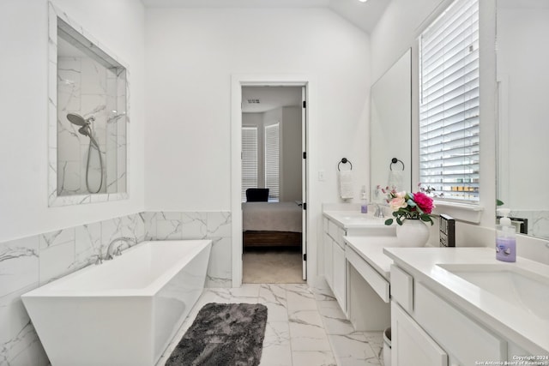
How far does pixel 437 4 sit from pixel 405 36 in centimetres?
44

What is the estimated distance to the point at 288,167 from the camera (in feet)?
20.9

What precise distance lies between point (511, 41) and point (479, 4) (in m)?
0.36

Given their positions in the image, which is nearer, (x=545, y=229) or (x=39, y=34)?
(x=545, y=229)

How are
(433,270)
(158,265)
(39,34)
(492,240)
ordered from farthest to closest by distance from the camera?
(158,265) > (39,34) > (492,240) > (433,270)

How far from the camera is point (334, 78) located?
2885 millimetres

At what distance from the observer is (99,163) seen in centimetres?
218

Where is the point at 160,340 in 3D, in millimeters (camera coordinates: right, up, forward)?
(-711, -987, 1612)

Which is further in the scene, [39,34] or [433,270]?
[39,34]

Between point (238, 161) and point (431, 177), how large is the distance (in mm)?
1845

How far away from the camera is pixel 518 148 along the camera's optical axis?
3.62 ft

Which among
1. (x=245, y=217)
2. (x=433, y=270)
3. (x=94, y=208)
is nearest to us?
(x=433, y=270)

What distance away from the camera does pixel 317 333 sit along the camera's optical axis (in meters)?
2.00

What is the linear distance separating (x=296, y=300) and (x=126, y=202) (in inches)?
76.2

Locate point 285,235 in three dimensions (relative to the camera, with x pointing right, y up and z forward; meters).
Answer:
(0.17, -0.83, 4.09)

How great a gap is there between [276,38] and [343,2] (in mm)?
766

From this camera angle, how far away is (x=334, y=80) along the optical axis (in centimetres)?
288

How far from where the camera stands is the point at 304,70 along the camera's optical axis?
9.43 ft

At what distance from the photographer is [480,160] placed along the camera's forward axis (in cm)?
134

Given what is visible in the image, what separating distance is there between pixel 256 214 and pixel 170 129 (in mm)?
1851

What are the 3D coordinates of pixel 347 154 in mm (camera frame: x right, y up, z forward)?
(826, 319, 2902)

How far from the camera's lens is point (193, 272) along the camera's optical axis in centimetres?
225

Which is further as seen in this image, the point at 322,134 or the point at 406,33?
the point at 322,134
